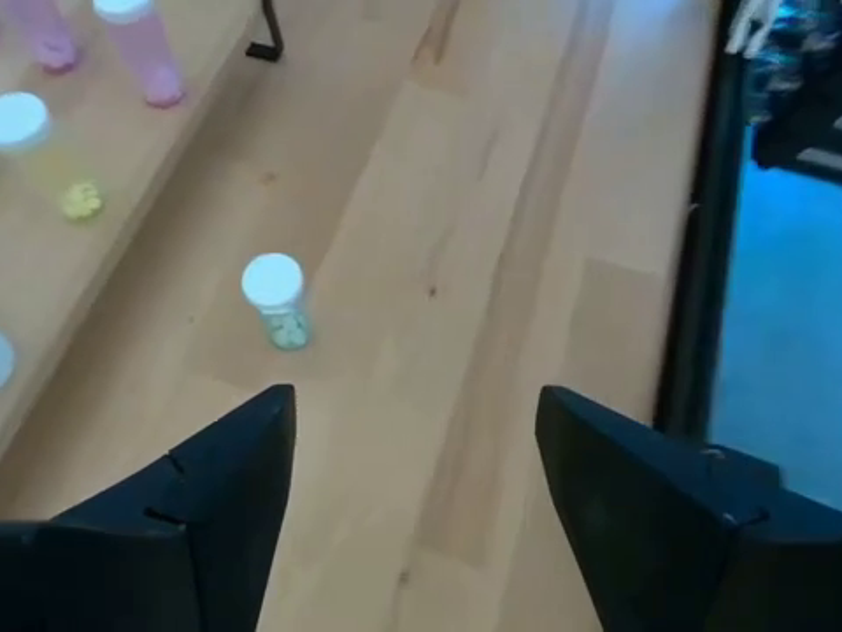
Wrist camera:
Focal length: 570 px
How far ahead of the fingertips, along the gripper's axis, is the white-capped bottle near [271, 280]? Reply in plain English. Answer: 14.5 centimetres forward.
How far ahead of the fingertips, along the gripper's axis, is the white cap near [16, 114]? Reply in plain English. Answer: 14.7 centimetres forward.
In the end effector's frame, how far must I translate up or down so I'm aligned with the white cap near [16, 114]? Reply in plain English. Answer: Shift 5.6 centimetres up.
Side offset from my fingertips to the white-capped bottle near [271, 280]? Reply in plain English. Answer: My estimate is 5.1 centimetres left.
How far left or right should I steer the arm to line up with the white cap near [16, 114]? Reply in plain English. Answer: Maybe 15.2 centimetres left.
